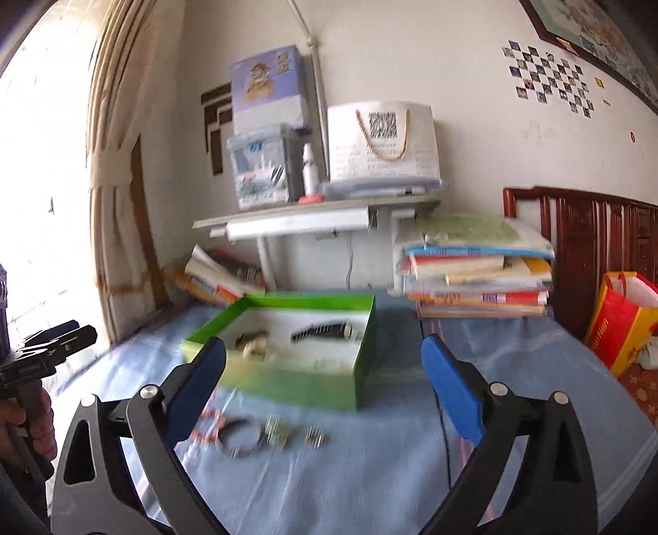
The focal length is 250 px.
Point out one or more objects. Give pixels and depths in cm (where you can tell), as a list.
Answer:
- box [296, 387]: 28.8 cm
- bangle [241, 438]
- wooden headboard [596, 247]

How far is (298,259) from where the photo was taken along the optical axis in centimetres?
72.4

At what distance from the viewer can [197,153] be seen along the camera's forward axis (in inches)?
26.87

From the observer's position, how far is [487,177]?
549 millimetres

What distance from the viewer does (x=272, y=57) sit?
48.4 centimetres

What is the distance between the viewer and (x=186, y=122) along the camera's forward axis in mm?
655

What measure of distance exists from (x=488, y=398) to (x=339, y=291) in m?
0.642

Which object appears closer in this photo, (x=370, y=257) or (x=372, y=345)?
(x=372, y=345)

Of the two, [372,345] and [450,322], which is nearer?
[372,345]

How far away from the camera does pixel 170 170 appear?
2.157 ft

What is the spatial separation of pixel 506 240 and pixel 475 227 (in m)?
0.091

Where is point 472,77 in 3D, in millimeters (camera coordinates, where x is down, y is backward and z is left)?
(-533, -469, -415)

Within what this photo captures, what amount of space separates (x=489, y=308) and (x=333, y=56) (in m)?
0.744

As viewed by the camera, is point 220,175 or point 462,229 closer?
point 462,229

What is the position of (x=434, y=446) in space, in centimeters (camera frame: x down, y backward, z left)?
(19.2, -20.3, -11.7)

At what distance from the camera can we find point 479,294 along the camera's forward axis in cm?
41.6

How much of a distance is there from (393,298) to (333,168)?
1.083 feet

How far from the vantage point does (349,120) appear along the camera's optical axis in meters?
0.473
